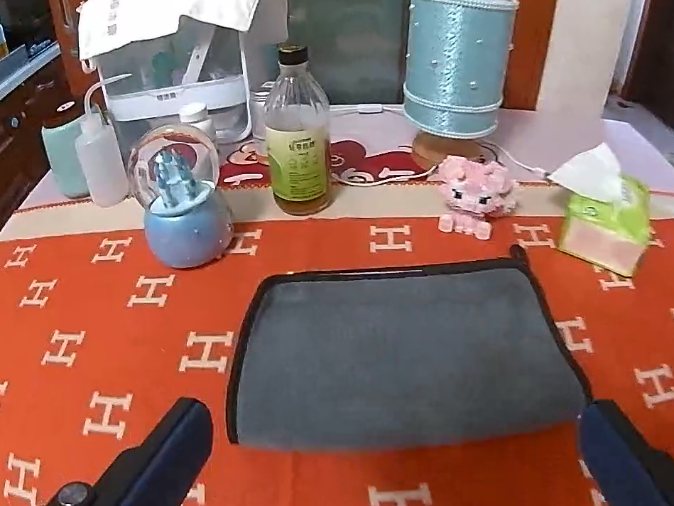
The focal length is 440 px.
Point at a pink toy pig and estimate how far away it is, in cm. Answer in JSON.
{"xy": [478, 189], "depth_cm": 46.1}
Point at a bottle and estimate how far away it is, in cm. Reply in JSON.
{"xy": [296, 112], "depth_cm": 42.2}
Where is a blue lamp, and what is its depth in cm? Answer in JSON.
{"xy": [458, 25], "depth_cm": 43.8}
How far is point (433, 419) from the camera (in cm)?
32.7
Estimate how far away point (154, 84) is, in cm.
54.6
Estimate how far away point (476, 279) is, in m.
0.436
